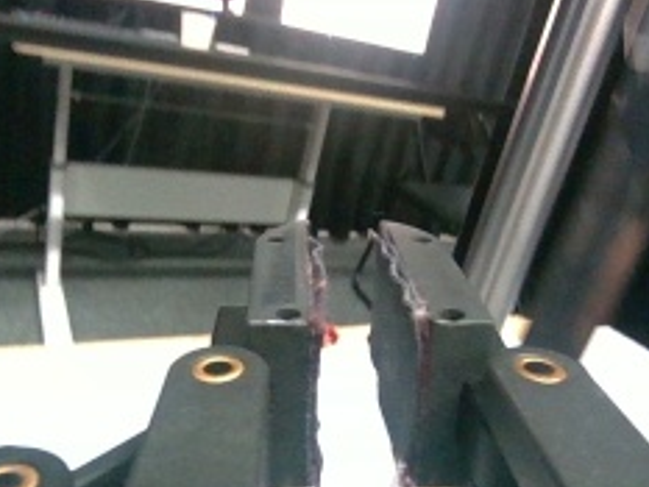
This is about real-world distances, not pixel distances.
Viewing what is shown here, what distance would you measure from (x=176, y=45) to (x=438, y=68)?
1.594 m

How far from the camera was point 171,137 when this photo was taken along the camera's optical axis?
1.833 meters

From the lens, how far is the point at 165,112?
1.798 m

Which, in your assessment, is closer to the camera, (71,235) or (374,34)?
(374,34)

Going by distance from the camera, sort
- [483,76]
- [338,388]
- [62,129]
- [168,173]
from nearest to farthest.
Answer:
1. [338,388]
2. [62,129]
3. [168,173]
4. [483,76]

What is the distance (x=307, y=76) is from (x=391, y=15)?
0.685 metres

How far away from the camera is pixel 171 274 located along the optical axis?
1.986m

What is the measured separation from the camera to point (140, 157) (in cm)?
181.7

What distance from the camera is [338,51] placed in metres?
1.790

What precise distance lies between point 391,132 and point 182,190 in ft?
2.522

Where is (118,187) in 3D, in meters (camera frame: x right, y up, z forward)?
(-0.569, 0.153, 1.632)

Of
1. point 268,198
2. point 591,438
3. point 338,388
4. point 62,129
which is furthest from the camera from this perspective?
point 268,198

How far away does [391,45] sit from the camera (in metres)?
1.775

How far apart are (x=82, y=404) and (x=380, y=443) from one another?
0.206 meters

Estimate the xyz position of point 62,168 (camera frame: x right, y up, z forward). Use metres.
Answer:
(-0.669, 0.192, 1.500)

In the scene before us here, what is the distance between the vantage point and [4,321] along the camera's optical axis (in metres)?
1.533

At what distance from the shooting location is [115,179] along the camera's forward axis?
1617mm

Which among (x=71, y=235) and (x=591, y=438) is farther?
(x=71, y=235)

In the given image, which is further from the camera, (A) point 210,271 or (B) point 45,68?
(A) point 210,271

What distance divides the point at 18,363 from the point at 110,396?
8.8cm

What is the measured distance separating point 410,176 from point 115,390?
71.53 inches

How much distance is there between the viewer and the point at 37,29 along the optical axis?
92.7 cm

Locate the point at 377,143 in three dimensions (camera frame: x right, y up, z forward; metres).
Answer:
(0.176, 0.341, 2.080)
